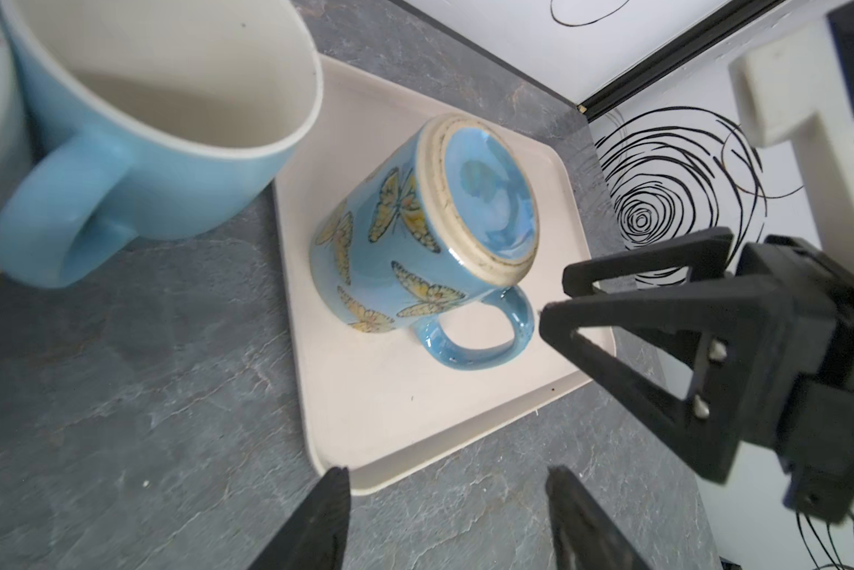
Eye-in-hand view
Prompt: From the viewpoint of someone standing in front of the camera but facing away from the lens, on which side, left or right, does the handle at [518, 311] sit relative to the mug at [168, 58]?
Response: Right

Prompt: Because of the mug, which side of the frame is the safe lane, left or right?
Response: Right

